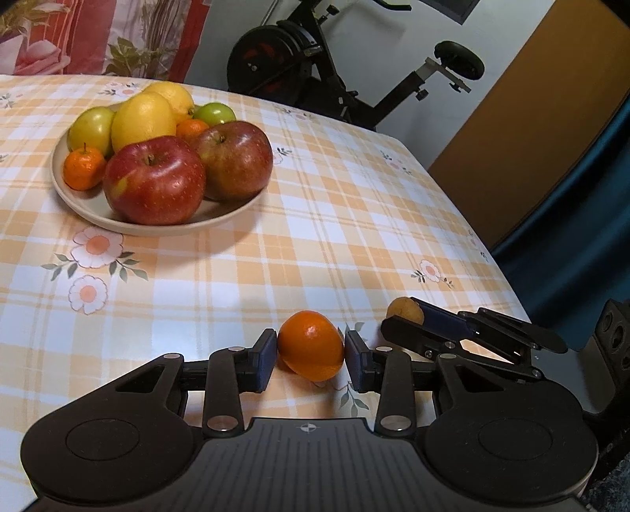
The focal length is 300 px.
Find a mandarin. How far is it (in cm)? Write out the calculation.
Location: (309, 342)
Edge pixels: (286, 320), (337, 372)
Apparent size = sqrt((337 - 286)**2 + (372 - 320)**2) = 73 px
True size ~ 3.8 cm
Depth = focal length * true size / apparent size = 300 * 3.8 / 73 = 15.6 cm
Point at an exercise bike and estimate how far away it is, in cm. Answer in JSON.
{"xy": [272, 61], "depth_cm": 107.6}
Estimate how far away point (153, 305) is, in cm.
15.8
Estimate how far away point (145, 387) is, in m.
0.078
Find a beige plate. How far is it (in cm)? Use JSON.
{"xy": [95, 201], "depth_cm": 17.2}
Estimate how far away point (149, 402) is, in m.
0.062
